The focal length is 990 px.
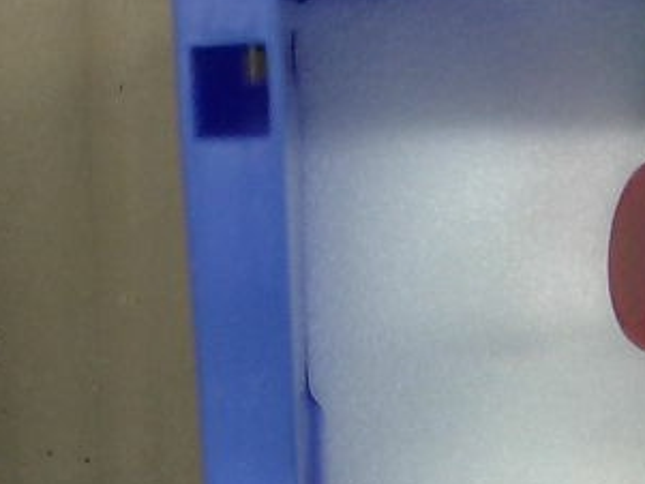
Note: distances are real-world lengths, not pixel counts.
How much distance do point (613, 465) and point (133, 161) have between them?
140 millimetres

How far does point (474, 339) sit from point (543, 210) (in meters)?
0.04

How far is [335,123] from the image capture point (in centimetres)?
23.1

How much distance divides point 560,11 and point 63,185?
0.403 ft

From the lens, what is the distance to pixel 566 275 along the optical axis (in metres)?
0.24

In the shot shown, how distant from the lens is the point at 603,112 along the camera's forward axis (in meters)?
0.23

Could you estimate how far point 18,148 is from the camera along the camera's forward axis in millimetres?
240

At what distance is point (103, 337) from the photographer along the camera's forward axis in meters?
0.25

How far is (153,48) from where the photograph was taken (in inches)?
9.24

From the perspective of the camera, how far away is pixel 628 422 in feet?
0.82

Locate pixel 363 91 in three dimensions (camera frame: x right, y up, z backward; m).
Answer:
(0.009, 0.035, -0.230)

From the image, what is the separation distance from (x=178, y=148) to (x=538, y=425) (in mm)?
112

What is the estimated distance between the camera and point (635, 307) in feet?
0.72

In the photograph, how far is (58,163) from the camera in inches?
9.47

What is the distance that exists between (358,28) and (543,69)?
4.2 centimetres

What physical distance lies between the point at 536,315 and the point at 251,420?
0.427 ft

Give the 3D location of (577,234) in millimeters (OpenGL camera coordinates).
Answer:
(59, 2, -240)

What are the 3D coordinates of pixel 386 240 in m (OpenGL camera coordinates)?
(0.015, 0.000, -0.239)
